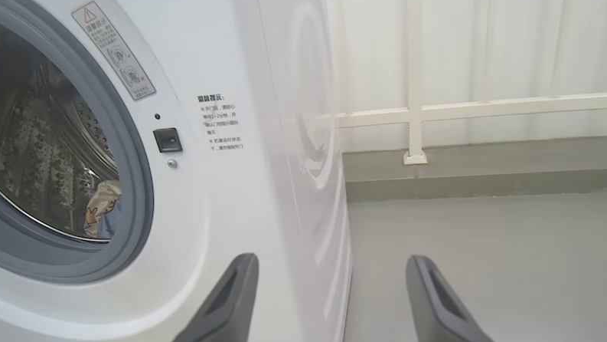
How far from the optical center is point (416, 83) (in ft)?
3.86

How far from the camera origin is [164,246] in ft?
1.35

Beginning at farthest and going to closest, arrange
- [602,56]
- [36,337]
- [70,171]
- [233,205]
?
1. [602,56]
2. [70,171]
3. [36,337]
4. [233,205]

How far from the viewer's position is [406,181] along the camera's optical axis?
44.96 inches

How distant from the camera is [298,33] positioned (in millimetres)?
438

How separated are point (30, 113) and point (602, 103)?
1.43 m

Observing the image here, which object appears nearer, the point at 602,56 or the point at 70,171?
the point at 70,171

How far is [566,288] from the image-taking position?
2.363 feet

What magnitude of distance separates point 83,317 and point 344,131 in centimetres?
102.5

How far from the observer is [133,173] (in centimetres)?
37.9

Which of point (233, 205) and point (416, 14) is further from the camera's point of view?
point (416, 14)

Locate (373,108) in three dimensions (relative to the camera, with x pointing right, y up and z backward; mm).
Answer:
(226, 200, -1268)

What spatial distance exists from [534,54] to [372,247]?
2.435 feet

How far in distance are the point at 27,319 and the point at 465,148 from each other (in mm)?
1257

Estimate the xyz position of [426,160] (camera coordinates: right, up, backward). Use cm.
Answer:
(40.3, 3.3, -123.8)

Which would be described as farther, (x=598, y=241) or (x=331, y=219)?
(x=598, y=241)

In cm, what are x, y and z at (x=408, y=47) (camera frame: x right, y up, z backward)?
(31.0, 36.1, -117.2)

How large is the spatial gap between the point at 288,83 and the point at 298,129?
0.163 feet

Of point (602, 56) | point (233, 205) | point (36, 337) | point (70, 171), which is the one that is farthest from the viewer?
point (602, 56)

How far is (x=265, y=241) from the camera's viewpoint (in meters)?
0.36

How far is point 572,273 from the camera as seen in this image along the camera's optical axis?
76.0 cm

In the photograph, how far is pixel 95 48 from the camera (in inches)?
13.42

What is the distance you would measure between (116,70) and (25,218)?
34.5cm
